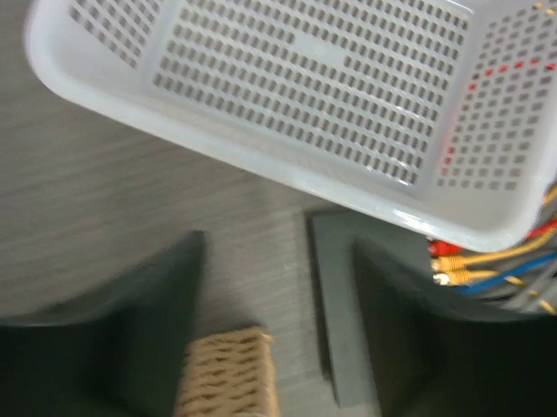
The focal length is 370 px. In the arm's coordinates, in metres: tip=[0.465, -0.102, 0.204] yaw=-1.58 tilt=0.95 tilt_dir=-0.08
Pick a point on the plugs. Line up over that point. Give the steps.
Plugs: pixel (450, 269)
Where the gripper would land: (259, 228)
Offset right in the image ≈ 0.168 m
Offset up in the image ≈ -0.036 m
Image right, in the arm's axes = (cos(yaw), sin(yaw)) = (cos(-1.58), sin(-1.58)) = (-0.009, -1.000)
Image up, in the arm's axes = (-sin(yaw), cos(yaw)) = (1.000, -0.009)
Move = offset right · image right + offset up · image up = 0.168 · (-0.009, -1.000) + (-0.036) · (1.000, -0.009) = (-0.038, -0.168) m
Target = tip + move = (0.465, -0.102) + (-0.038, -0.168) = (0.427, -0.270) m
Length of the move = √((-0.038)² + (-0.168)²) = 0.172 m
Lined up before moving (within 0.02 m)? 0.172 ≥ 0.02, so no
